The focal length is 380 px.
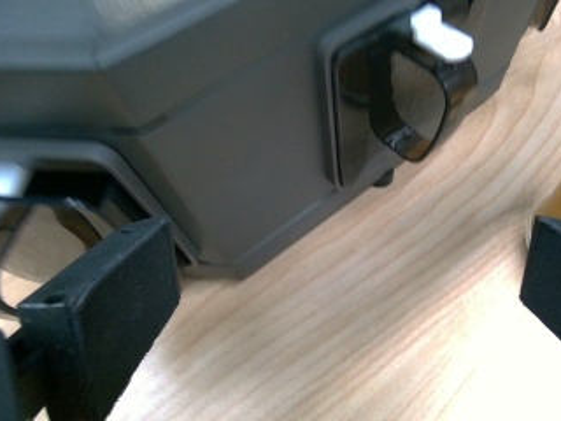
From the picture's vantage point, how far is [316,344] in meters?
0.17

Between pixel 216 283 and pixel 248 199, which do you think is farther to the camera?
pixel 216 283

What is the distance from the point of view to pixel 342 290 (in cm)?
17.5

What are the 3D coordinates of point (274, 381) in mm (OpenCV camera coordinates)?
(-2, 72, 160)

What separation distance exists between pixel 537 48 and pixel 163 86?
0.855 ft

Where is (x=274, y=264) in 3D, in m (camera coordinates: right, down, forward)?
(-0.003, 0.026, 0.188)

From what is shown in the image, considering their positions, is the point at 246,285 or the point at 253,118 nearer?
the point at 253,118

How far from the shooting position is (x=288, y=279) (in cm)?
18.3

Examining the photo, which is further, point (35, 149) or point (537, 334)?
point (537, 334)

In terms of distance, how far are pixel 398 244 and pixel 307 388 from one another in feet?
0.26

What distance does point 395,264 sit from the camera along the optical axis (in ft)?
0.58

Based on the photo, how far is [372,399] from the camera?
15.0 cm

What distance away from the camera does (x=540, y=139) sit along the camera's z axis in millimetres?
201

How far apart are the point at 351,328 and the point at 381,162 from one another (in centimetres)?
7.9

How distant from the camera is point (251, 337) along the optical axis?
171 millimetres

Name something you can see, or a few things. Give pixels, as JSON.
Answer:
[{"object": "recessed latch", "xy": [395, 97]}]

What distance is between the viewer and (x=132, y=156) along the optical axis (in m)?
0.10

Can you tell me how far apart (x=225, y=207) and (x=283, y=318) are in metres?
0.07
